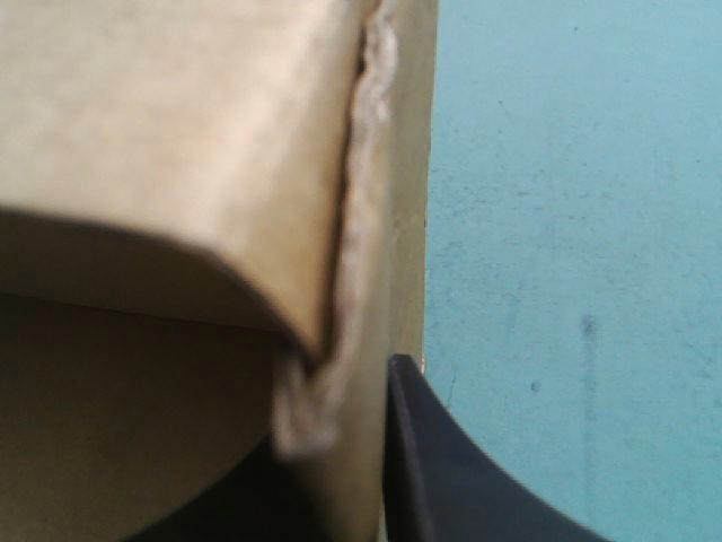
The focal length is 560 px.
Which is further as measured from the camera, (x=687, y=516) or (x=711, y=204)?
(x=711, y=204)

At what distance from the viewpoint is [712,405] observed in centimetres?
21.8

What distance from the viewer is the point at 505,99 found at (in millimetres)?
329

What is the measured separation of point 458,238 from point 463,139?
7.0cm

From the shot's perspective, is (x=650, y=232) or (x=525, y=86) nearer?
(x=650, y=232)

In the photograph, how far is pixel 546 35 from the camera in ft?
1.187

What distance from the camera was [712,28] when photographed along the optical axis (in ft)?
1.163

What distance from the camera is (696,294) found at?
0.810ft

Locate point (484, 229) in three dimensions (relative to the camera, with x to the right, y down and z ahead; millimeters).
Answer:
(62, -7, 275)

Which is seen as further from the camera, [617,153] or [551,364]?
[617,153]

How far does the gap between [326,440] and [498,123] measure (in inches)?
10.56

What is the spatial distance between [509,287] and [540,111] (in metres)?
0.122

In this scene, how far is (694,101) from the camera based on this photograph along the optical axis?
31.8 centimetres

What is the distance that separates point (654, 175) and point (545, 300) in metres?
0.099

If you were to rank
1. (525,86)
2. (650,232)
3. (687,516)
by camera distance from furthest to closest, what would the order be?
(525,86) → (650,232) → (687,516)

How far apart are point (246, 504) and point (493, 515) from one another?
0.029m

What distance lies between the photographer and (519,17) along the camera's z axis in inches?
14.76

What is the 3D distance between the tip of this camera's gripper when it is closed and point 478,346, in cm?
12.7

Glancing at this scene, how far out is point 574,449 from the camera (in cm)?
21.1

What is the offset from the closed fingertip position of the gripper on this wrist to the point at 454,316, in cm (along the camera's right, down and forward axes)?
(4.1, 0.0, 12.5)

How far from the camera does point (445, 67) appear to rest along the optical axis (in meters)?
0.350

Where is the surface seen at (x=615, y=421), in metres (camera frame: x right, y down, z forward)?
(0.098, 0.068, 0.217)

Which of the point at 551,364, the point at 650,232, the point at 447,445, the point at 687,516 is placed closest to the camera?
the point at 447,445

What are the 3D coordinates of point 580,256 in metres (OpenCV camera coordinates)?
(0.103, 0.006, 0.262)

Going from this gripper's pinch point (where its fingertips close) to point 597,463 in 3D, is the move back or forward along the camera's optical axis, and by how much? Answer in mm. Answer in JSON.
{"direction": "forward", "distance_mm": 86}

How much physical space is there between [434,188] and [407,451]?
22.2 cm

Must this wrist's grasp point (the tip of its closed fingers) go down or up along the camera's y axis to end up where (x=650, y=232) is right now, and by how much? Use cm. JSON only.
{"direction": "up", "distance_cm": 3.8}
